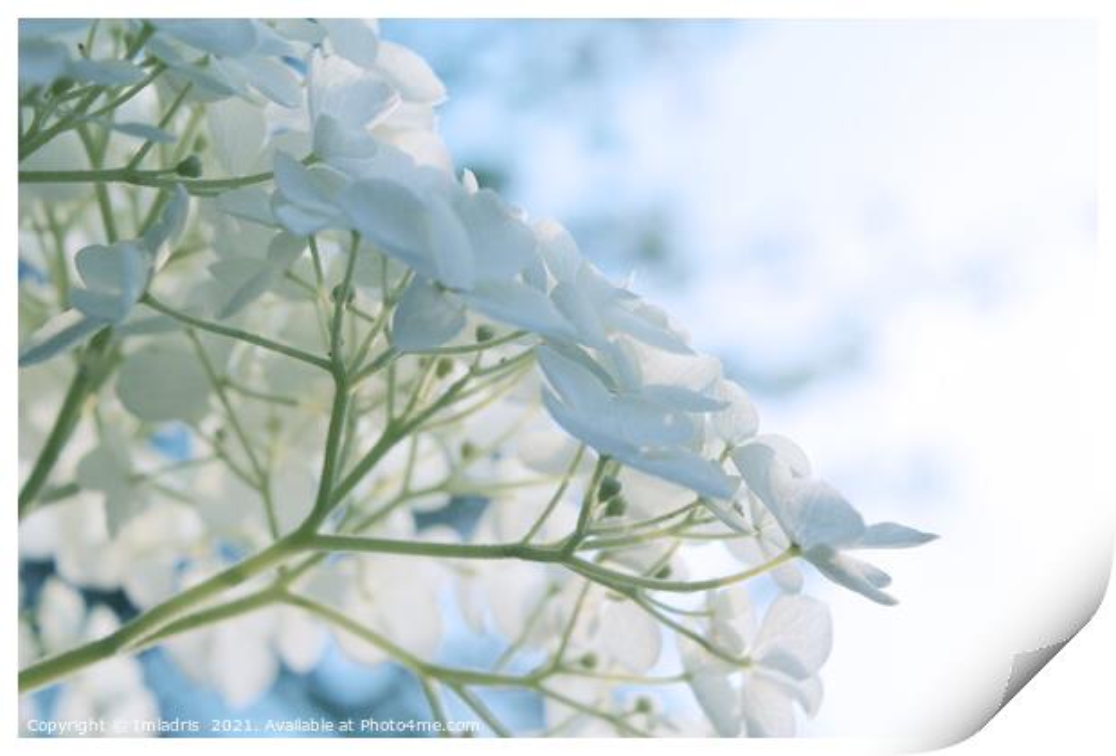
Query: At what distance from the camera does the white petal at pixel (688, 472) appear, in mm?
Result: 287 mm
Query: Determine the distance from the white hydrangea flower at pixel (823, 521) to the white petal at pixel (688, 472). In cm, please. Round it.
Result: 3 cm
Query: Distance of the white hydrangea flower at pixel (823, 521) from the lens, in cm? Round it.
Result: 30 cm
